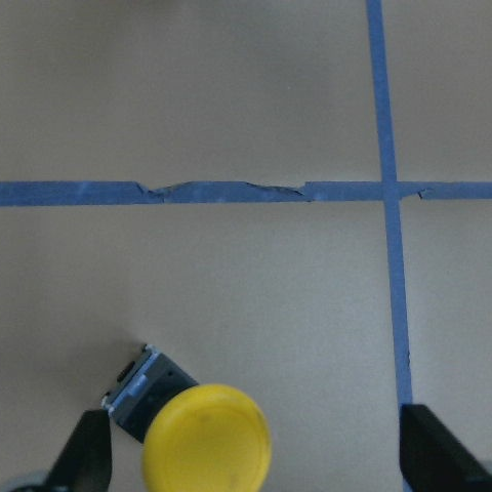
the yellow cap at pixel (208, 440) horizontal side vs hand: Left.
